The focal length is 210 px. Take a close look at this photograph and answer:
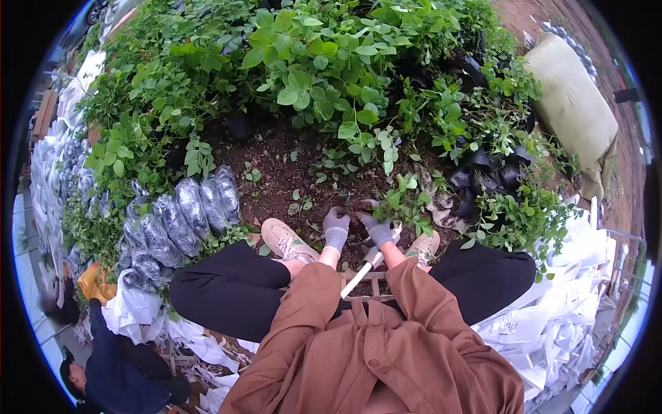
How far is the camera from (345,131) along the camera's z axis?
1.391 ft

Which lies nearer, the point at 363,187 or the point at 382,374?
the point at 382,374

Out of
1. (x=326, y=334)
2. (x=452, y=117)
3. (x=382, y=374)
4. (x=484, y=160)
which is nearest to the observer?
(x=382, y=374)

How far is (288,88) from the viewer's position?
339 mm

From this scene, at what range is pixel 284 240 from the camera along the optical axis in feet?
2.084

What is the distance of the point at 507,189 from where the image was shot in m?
0.571

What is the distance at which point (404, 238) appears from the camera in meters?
0.716

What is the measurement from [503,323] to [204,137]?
1397 mm

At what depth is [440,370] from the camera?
0.564 feet

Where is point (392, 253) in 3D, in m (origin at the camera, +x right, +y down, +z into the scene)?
(0.139, 0.098, 0.509)

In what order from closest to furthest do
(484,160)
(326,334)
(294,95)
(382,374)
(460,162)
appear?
(382,374)
(326,334)
(294,95)
(484,160)
(460,162)

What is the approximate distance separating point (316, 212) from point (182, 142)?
1.623 ft

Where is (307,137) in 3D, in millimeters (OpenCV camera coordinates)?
(-100, -258, 679)

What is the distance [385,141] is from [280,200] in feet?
1.221

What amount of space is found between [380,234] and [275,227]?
0.320 metres

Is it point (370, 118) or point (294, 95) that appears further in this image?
point (370, 118)

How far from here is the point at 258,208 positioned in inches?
26.58

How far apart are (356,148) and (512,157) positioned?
0.567m

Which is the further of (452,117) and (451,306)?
(452,117)

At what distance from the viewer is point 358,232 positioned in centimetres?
69.7

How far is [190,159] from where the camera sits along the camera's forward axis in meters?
0.483

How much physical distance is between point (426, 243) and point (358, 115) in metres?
0.476

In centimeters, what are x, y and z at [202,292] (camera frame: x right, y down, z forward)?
(-25.6, 15.0, 32.5)
